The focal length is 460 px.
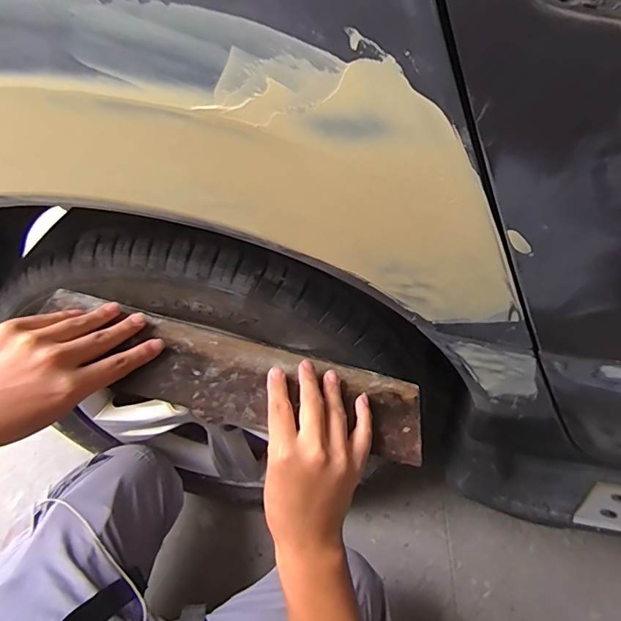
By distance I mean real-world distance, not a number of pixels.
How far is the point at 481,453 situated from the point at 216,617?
43.6 cm

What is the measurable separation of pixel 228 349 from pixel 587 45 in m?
0.352

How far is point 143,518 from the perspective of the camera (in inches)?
27.55

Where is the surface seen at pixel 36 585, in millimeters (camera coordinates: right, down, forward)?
(-323, 324, 538)

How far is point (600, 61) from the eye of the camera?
0.866ft

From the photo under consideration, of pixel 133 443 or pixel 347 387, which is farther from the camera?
pixel 133 443

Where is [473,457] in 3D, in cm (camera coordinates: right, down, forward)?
(24.6, 22.2, 69.0)

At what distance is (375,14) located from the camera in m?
0.266

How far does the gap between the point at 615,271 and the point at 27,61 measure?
454 millimetres

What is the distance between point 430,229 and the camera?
0.351 m

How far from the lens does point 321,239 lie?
376mm

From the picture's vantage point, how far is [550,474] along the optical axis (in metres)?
0.727

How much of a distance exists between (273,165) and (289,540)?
0.959 feet

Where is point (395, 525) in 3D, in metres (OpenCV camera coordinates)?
(0.178, 0.448, 0.951)

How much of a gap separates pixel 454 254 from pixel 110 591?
1.841ft

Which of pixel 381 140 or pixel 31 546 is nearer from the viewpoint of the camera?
pixel 381 140

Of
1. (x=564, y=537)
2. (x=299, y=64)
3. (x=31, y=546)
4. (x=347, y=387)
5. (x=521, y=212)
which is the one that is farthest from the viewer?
(x=564, y=537)

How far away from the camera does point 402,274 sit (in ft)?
1.277

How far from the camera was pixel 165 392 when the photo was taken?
0.396m

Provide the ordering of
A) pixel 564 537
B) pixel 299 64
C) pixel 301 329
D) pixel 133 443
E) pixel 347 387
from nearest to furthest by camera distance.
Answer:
pixel 299 64 → pixel 347 387 → pixel 301 329 → pixel 133 443 → pixel 564 537

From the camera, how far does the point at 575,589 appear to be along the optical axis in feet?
2.949

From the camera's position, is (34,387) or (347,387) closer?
(34,387)

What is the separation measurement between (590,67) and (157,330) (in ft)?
1.265
